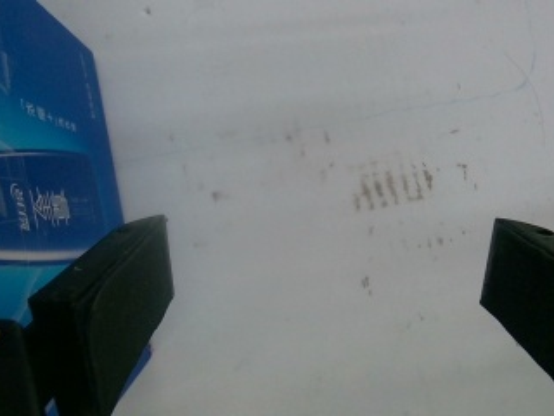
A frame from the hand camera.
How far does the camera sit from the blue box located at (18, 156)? 17.5 centimetres
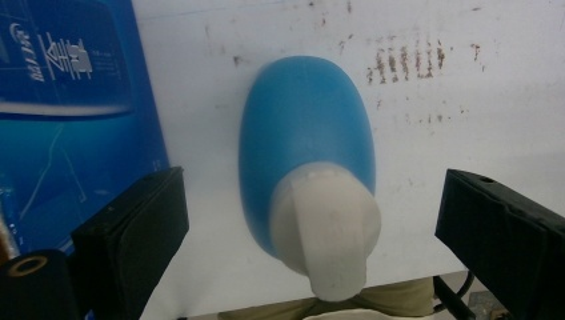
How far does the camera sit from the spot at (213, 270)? 30.2 centimetres
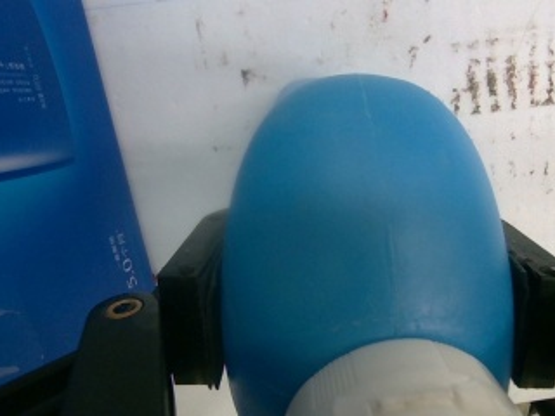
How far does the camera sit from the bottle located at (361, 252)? 6.9 centimetres
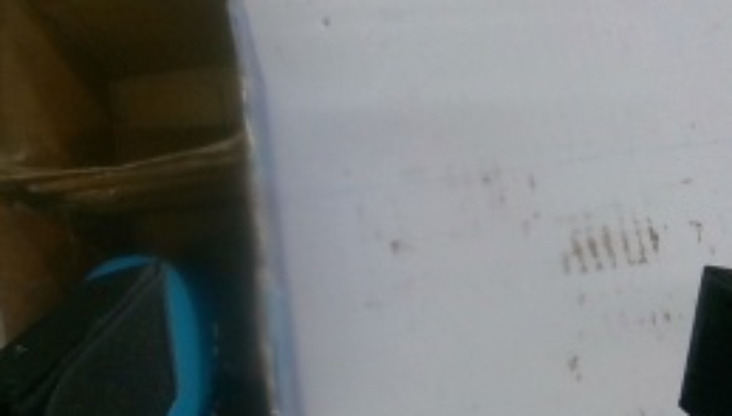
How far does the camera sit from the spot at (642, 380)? 41.1 centimetres
